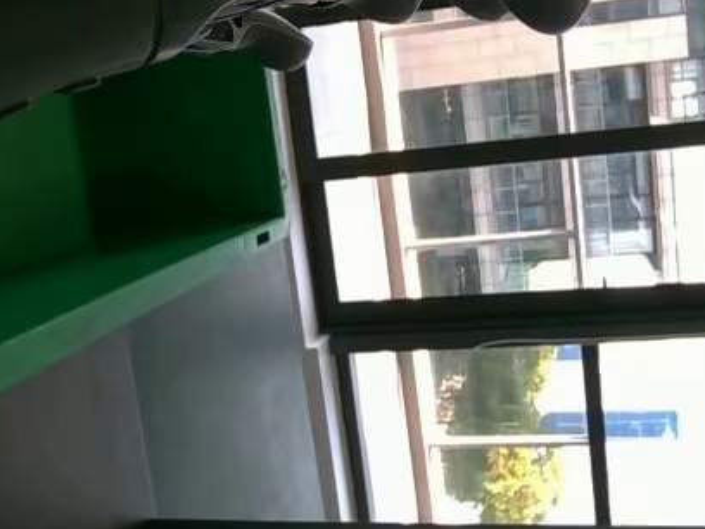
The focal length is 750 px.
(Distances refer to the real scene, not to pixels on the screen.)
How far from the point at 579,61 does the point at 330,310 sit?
1228mm

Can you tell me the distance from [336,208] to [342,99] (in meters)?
0.399

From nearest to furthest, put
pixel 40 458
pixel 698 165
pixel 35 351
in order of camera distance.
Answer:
pixel 35 351
pixel 40 458
pixel 698 165

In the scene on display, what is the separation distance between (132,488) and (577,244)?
2191 millimetres

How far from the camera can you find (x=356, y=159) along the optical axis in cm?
268.6

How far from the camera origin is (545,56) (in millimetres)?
2399

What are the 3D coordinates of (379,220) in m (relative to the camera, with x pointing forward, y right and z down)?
(2.695, 0.101, -0.164)

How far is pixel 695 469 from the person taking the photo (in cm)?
248.7

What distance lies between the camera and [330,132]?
2.713 metres

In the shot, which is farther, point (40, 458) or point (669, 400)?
point (669, 400)

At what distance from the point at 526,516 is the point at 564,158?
1292mm

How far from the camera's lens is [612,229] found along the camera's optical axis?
2419 mm

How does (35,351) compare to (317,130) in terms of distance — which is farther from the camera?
(317,130)

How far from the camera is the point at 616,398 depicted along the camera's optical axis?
2.524m

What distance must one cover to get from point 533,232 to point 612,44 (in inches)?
26.34

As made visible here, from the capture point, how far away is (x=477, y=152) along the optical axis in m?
2.529

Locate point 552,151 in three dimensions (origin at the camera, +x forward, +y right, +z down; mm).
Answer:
(2440, 670, -380)

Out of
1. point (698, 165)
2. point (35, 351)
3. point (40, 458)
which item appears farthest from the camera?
point (698, 165)

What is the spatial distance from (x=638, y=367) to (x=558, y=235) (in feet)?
1.686

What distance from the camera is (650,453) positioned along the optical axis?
8.279ft

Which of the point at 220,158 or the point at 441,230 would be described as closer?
the point at 220,158

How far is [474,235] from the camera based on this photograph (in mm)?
2582

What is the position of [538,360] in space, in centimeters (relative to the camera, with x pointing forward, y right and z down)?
(257.9, 64.7, 32.9)
